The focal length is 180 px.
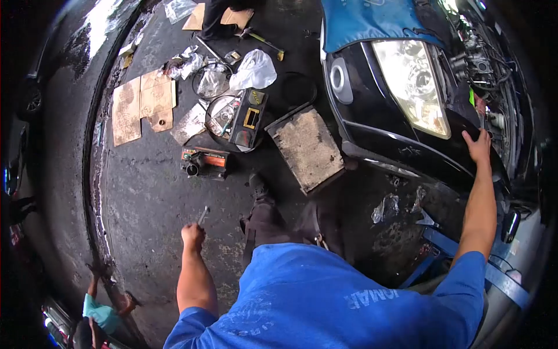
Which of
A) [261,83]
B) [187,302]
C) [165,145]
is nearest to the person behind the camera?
[187,302]

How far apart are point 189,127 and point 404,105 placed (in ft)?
4.092

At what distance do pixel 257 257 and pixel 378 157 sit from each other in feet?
2.517

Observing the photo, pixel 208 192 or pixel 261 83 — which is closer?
pixel 261 83

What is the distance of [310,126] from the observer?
105.7cm

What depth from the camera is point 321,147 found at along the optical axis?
109.0cm

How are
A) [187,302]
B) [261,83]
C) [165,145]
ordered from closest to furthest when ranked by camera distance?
1. [187,302]
2. [261,83]
3. [165,145]

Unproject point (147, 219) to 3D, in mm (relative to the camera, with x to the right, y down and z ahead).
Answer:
(-1149, 326, 1229)

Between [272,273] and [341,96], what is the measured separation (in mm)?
640

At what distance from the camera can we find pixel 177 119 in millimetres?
1075

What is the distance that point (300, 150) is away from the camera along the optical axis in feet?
3.496

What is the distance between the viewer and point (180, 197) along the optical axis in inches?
48.22

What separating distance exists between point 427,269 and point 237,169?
8.892 feet

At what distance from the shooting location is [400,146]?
2.343 feet

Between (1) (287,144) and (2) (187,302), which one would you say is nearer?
(2) (187,302)

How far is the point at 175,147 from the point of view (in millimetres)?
1130

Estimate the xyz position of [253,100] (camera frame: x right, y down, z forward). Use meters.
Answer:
(-0.156, -0.494, 0.992)

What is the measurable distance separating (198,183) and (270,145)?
624mm

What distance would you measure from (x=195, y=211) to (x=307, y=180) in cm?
86.9

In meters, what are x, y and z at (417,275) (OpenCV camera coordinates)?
(1.858, 1.242, 1.620)

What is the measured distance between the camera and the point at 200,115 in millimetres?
1106

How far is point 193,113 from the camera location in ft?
3.585
